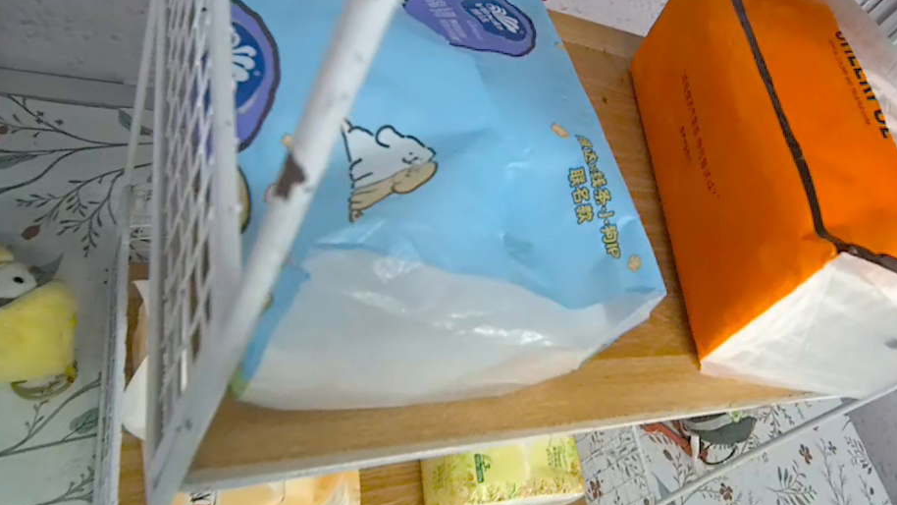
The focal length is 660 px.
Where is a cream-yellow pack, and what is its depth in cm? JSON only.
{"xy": [510, 481], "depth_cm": 38.9}
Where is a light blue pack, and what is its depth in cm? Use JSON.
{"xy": [471, 264], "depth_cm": 14.8}
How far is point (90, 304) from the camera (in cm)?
38.0
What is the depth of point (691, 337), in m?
0.248
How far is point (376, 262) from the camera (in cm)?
13.6
